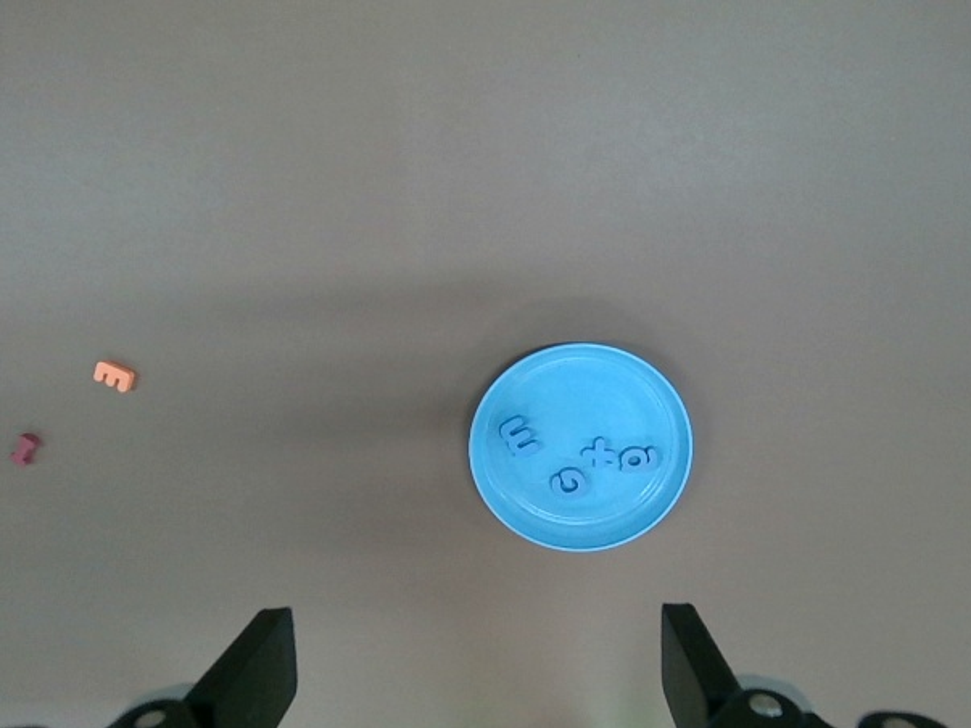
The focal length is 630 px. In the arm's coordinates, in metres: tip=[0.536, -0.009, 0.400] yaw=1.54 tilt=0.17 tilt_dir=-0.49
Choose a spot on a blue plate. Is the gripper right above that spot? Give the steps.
Blue plate: pixel (580, 379)
Where the gripper would land: (534, 338)
Error right in the picture ≈ 0.040 m
Error up in the picture ≈ -0.037 m
Picture right, in the arm's axes = (cos(yaw), sin(yaw)) = (cos(1.54), sin(1.54)) = (0.031, 1.000)
Picture up, in the arm's axes = (-sin(yaw), cos(yaw)) = (-1.000, 0.031)
Move = error right · picture right + error up · picture up = 0.040 · (0.031, 1.000) + (-0.037) · (-1.000, 0.031) = (0.038, 0.039) m
Target = tip + move = (0.536, -0.009) + (0.038, 0.039) = (0.574, 0.030) m
Distance to move = √(0.038² + 0.039²) = 0.054 m
Lined up (within 0.02 m)? 0.054 ≥ 0.02, so no
